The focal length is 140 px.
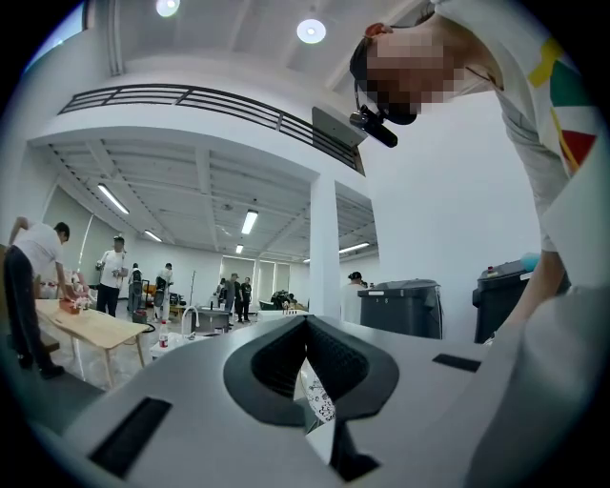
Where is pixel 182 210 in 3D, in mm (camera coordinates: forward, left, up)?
(2799, 2886, 843)

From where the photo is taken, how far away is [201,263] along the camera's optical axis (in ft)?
15.495

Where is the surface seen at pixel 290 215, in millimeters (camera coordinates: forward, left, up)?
(3071, 289, 640)

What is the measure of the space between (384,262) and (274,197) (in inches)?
84.05

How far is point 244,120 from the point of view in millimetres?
1320

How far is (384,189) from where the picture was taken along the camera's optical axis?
1927 millimetres

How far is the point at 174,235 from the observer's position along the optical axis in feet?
14.093

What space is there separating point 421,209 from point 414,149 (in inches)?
36.31

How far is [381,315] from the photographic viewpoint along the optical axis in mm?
893

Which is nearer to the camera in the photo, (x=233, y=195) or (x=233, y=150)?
(x=233, y=150)

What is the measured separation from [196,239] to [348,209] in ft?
17.202

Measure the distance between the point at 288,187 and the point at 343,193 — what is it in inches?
35.68

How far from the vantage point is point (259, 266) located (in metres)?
5.239

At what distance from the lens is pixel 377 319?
0.910 m

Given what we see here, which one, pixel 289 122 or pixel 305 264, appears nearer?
pixel 289 122

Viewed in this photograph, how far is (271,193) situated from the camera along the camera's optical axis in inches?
95.76

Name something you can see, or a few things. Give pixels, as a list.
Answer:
- hall [114,277]
